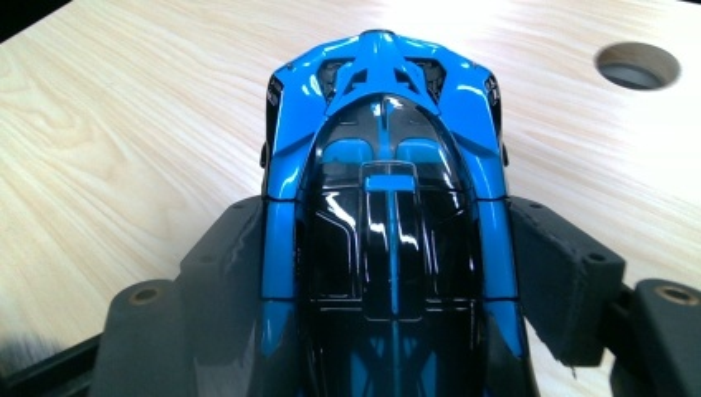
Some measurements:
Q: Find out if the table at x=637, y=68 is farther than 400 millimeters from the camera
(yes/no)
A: No.
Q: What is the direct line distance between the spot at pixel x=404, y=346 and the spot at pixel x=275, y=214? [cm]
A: 4.0 centimeters.
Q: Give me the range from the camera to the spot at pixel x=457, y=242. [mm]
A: 81 millimeters.
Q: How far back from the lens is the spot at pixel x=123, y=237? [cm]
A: 23.0 centimeters.
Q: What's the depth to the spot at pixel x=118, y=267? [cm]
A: 21.9 centimeters.
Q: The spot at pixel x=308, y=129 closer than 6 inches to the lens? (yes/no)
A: Yes.
